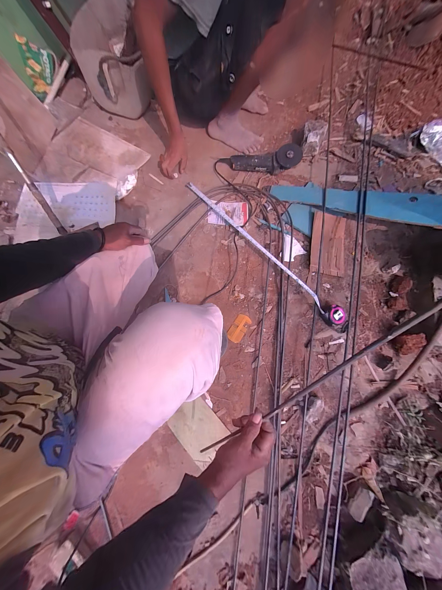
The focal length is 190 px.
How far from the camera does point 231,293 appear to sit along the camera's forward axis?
28.57 inches

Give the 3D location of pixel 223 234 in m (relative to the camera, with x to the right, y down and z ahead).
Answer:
(0.010, -0.247, 0.777)

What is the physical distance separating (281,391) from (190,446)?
0.332 meters

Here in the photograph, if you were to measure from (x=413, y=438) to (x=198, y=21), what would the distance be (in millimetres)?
1282

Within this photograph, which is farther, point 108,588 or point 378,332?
point 378,332

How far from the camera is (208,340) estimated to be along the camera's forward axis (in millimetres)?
248

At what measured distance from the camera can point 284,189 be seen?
2.645 ft

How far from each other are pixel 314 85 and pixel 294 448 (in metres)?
1.600

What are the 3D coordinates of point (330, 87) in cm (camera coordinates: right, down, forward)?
(52.7, -100.2, 92.4)

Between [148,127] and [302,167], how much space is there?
728 millimetres

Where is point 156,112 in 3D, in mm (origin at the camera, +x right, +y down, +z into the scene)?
(-307, -864, 904)

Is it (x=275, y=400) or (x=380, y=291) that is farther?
(x=380, y=291)

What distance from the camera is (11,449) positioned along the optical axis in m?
0.149

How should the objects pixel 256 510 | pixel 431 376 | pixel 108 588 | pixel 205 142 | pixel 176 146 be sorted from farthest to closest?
pixel 205 142 > pixel 176 146 > pixel 431 376 > pixel 256 510 > pixel 108 588

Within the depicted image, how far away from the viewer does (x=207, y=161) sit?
2.743 ft

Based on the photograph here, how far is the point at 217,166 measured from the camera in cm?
82.2

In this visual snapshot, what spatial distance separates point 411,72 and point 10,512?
175.2 centimetres

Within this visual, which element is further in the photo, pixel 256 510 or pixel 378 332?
pixel 378 332

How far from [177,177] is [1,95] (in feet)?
2.136

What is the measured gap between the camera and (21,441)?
15.8cm

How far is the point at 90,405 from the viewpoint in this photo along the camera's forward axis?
260mm

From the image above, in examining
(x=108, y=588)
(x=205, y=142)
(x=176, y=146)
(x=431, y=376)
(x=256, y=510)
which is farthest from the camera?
(x=205, y=142)

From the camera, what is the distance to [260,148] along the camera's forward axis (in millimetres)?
868
